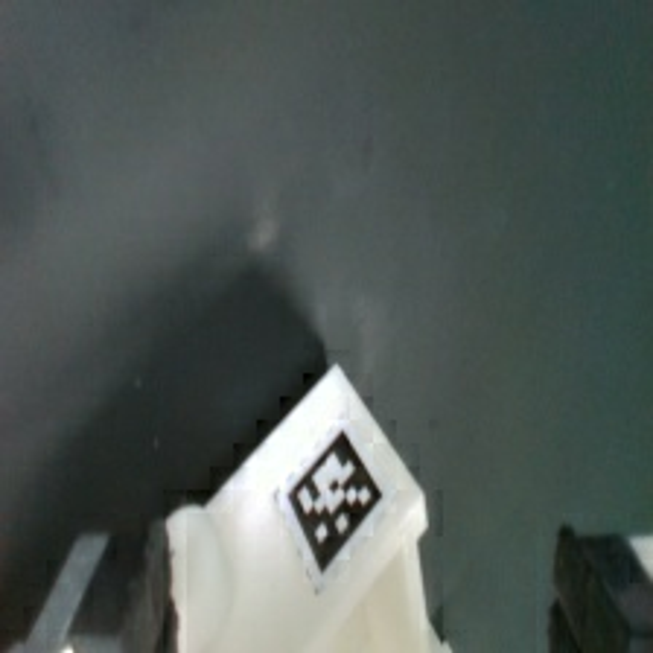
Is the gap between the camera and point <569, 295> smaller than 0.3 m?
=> yep
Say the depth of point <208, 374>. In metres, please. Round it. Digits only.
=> 0.13
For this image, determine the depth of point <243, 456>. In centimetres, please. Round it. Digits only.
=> 15
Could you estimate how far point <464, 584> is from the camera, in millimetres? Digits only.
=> 245
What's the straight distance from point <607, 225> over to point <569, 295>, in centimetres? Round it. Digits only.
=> 3
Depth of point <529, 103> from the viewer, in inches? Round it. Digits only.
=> 7
